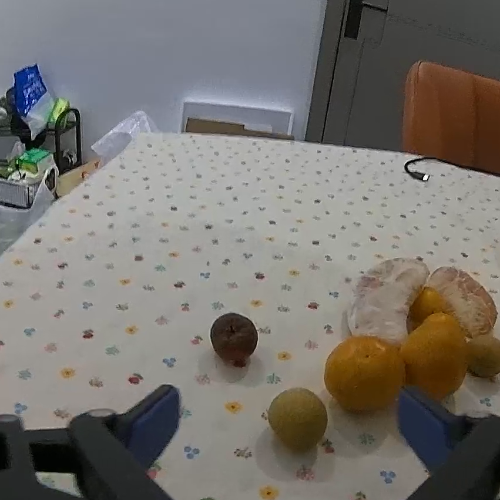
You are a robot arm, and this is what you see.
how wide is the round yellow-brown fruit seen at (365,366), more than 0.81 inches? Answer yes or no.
Yes.
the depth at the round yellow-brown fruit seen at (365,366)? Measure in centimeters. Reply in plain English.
The camera sees the round yellow-brown fruit seen at (365,366) at a depth of 19.8 centimeters.
